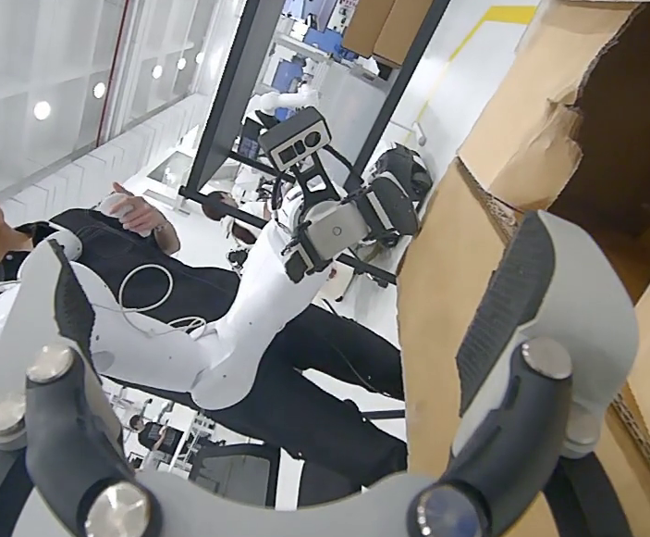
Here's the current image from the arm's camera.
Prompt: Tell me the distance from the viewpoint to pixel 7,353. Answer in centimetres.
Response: Somewhere near 8.7 centimetres.

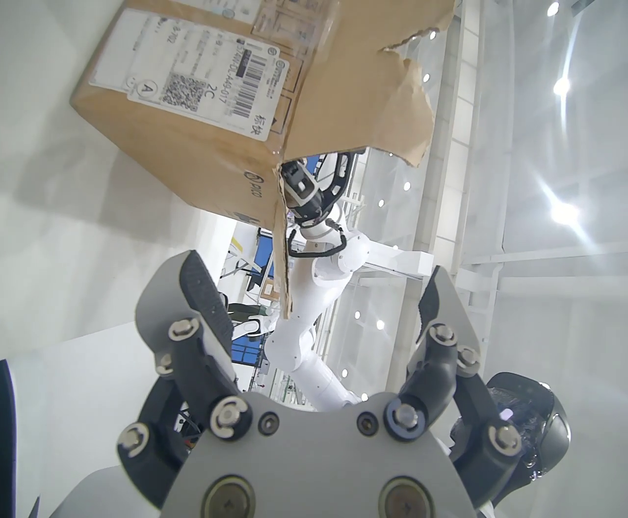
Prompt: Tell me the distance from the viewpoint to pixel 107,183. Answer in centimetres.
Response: Somewhere near 22.0 centimetres.

